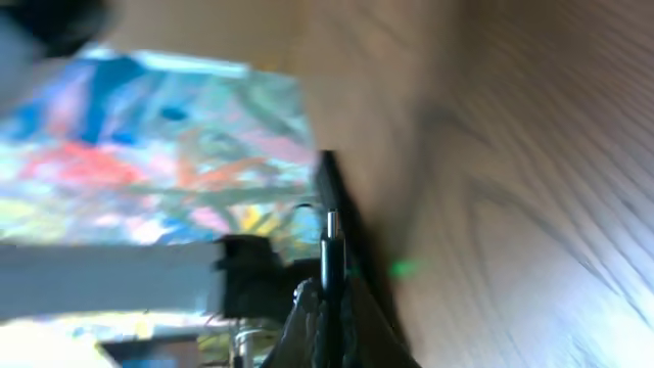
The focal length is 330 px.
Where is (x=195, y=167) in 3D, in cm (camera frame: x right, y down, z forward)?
(-37.4, -4.5, 96.3)

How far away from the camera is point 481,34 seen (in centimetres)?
23.5

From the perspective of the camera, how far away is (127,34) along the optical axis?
671 mm

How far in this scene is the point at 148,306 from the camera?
28.7 cm

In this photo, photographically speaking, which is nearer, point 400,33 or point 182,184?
point 400,33

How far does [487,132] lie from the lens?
9.00 inches

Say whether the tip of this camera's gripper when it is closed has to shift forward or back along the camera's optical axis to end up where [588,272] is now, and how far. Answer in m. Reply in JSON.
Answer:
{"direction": "forward", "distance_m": 0.071}

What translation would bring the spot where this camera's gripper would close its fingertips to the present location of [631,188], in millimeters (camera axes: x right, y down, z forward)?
(137, -32, 52)

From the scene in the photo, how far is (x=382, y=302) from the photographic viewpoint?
36.3 cm

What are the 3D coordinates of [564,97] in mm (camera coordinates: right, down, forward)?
(131, -46, 179)

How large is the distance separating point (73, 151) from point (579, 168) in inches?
40.79

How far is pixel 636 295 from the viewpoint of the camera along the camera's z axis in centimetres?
14.6

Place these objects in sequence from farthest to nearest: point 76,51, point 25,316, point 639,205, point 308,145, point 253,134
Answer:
point 308,145 → point 253,134 → point 25,316 → point 76,51 → point 639,205

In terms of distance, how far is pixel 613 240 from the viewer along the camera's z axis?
0.154m

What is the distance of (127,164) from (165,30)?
1.345 ft

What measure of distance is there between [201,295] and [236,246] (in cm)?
5.6

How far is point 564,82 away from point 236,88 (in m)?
0.754

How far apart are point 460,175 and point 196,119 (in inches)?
29.98

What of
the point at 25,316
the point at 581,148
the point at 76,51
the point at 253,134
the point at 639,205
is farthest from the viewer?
the point at 253,134

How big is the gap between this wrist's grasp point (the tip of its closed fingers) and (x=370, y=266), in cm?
29.9

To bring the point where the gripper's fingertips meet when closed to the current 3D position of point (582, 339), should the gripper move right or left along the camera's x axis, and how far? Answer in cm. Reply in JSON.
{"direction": "right", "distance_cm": 13.2}

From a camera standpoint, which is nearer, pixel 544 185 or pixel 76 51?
pixel 544 185

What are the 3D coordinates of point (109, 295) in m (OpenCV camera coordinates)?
(-0.182, 0.096, 0.279)

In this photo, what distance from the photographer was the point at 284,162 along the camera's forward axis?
1020 millimetres

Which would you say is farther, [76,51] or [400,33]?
[400,33]

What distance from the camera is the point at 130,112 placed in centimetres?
81.0

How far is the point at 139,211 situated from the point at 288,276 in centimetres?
89.5
